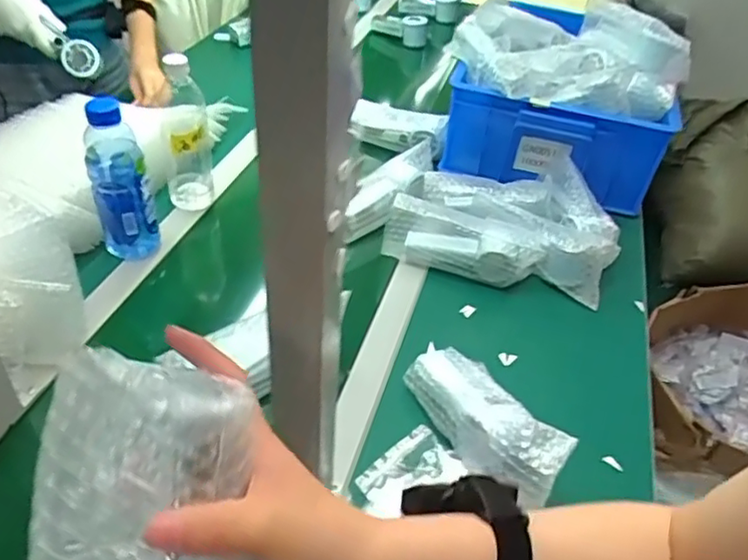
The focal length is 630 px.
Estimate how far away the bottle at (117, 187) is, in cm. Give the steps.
Endpoints: (99, 96), (137, 260)
Actual span ≈ 21.4 cm
Apparent span = √((137 − 99)² + (260 − 96)²) = 168 px
Distance from the camera = focal length × actual span / apparent span = 630 × 21.4 / 168 = 80.2 cm
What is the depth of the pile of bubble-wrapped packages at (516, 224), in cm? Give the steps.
Endpoints: (398, 194), (621, 248)
Actual span ≈ 33.7 cm
Apparent span = √((621 − 398)² + (248 − 194)²) = 229 px
Distance from the camera = focal length × actual span / apparent span = 630 × 33.7 / 229 = 92.7 cm
